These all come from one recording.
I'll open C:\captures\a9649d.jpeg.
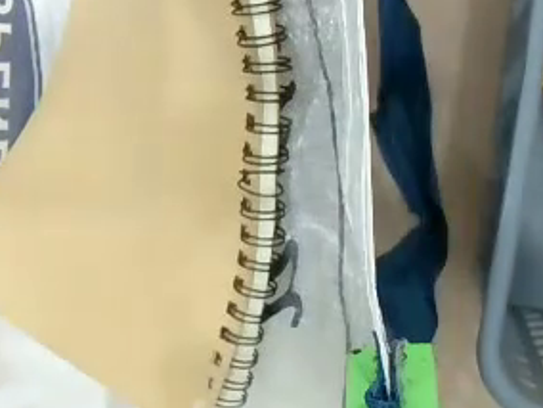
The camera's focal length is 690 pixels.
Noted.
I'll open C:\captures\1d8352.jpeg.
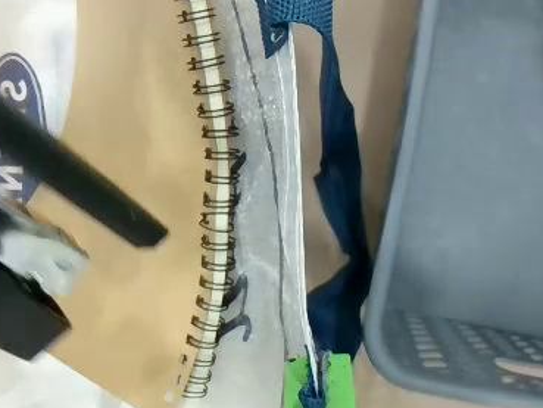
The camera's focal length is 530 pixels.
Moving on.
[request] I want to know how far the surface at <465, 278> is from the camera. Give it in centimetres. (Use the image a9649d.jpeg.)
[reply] 33.8 cm.
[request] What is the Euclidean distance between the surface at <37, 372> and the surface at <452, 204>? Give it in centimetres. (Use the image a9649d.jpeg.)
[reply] 24.2 cm.
